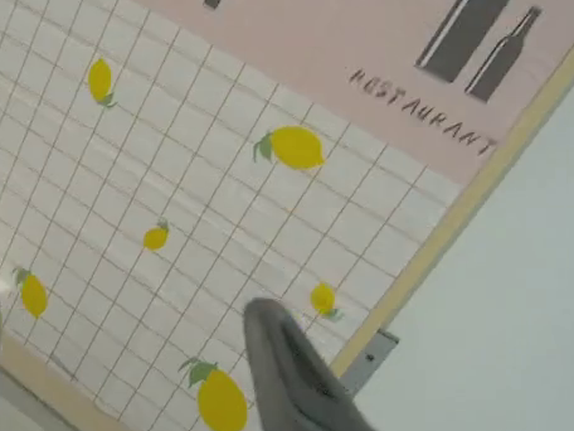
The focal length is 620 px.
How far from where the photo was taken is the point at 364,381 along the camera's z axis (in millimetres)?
1041

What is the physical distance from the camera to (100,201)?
893 mm

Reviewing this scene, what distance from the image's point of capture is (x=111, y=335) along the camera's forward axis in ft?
3.022

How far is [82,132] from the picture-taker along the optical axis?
0.883 m

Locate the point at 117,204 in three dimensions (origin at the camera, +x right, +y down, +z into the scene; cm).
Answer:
(-24.2, -1.8, 89.0)

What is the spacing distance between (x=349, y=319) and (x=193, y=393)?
252 millimetres

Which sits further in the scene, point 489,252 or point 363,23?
point 489,252

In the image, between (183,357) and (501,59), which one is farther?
(183,357)

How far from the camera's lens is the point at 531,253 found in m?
0.996

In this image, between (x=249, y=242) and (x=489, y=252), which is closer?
(x=249, y=242)

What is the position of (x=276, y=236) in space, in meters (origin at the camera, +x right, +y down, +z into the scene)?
(-0.016, 0.027, 0.855)

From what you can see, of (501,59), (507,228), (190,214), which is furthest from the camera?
(507,228)

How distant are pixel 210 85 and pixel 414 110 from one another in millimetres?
250

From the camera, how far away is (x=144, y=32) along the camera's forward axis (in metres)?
0.847

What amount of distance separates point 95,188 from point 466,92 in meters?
0.490

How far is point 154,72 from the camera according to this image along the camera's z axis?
853mm

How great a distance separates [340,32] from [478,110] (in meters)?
0.180

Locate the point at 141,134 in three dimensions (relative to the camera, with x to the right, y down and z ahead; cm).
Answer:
(-20.1, -11.7, 86.9)

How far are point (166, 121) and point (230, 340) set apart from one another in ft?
1.052

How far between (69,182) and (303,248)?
0.357 m

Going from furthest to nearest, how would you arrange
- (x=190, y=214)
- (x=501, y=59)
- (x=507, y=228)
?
(x=507, y=228), (x=190, y=214), (x=501, y=59)

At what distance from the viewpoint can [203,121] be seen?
850 millimetres

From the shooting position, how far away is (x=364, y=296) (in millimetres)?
845
